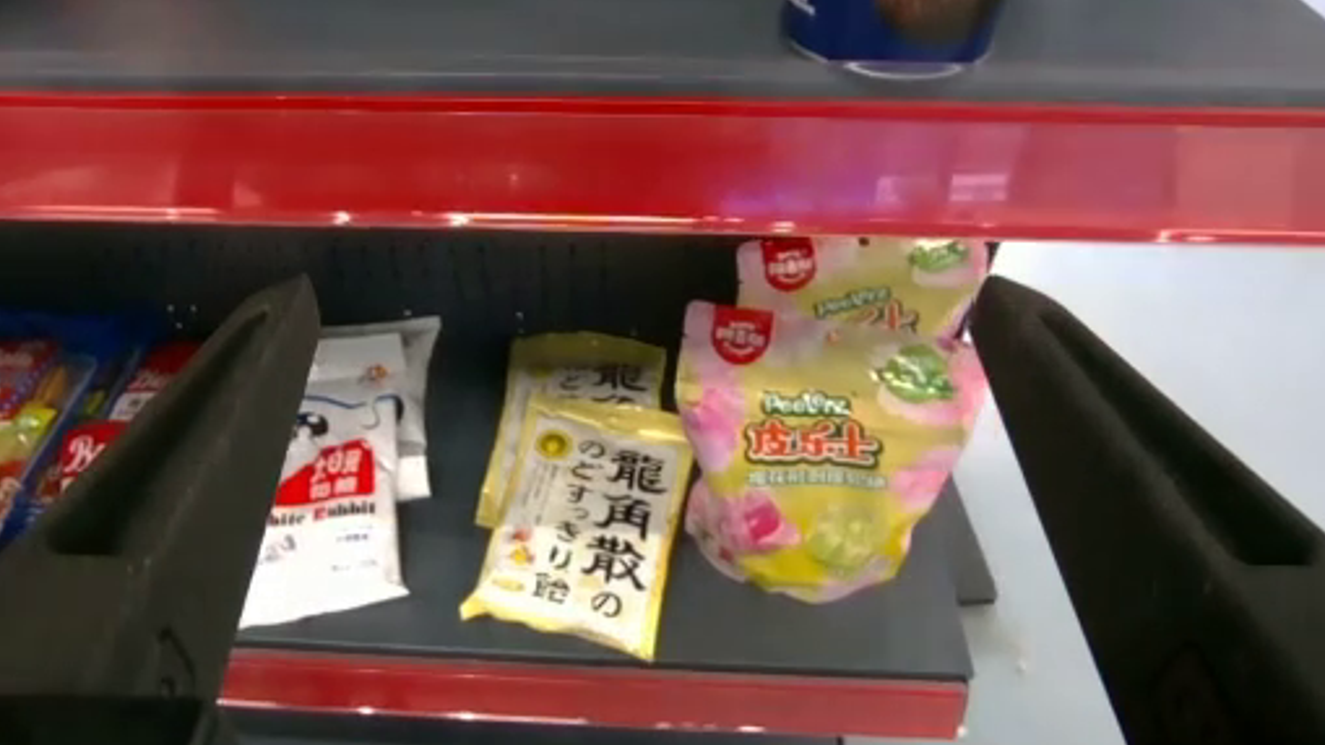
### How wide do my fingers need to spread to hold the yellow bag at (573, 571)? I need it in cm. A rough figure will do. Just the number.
12

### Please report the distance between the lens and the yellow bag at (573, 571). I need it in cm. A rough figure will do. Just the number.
59

